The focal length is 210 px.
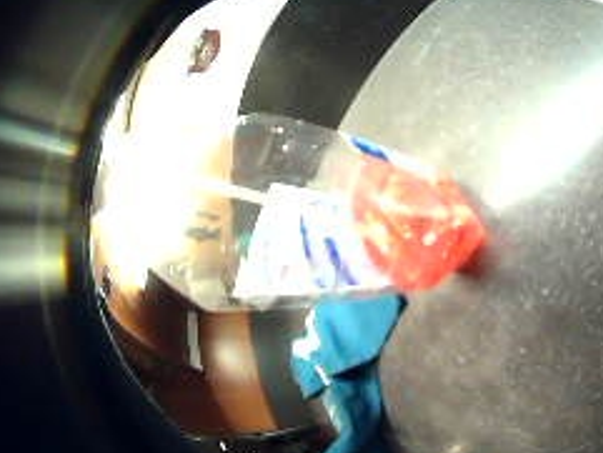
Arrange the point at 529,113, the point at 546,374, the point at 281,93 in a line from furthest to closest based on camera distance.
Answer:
the point at 281,93
the point at 529,113
the point at 546,374

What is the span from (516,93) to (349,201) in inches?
5.47

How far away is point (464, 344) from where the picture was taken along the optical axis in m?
0.093

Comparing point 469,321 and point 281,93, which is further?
point 281,93

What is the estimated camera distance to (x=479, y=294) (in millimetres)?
88

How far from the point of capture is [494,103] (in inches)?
3.13

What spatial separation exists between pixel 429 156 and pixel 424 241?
0.103m

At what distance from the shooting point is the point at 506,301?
0.068 m

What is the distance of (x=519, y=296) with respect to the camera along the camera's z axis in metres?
0.061

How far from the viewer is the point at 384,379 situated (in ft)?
0.589

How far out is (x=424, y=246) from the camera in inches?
3.19

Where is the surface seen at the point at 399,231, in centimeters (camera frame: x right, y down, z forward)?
(3.9, 0.2, 7.7)

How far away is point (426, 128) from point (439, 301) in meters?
0.152

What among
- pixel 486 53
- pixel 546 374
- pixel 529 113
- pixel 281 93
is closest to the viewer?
pixel 546 374

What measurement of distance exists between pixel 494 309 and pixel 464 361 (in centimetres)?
5.0

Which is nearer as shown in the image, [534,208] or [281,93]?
[534,208]

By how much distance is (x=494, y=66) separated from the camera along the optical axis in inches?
2.96

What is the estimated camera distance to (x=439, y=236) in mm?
81

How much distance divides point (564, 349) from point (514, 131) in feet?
0.465

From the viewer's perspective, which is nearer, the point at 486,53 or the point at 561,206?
the point at 561,206

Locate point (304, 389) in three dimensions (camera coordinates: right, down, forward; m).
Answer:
(-0.034, 0.283, 0.308)

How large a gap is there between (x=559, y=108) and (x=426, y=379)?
23.3 centimetres

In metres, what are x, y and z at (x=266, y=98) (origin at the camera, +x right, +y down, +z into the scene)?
(-0.091, -0.225, 0.348)
